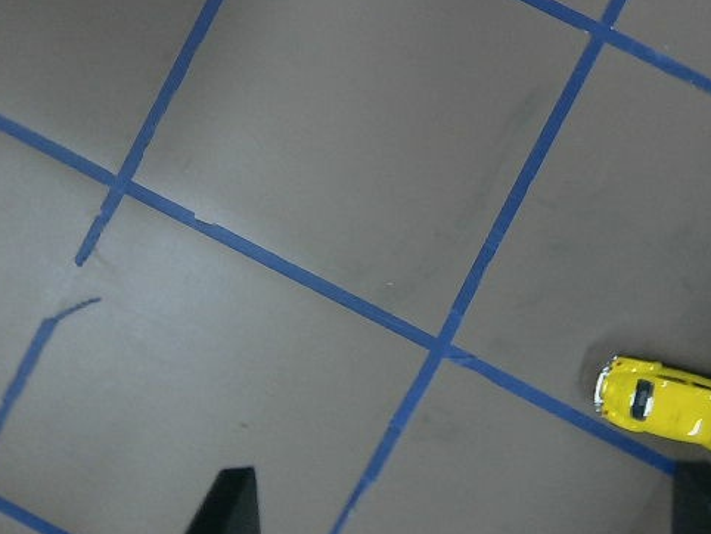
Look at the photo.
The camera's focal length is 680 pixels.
### What left-right shift would put the TCP in line with the car in mm? Leave out the unit. Count right as positive.
+138

### Please tell me the depth of the car as seen from the camera. Give it in mm. Leave out the unit.
439

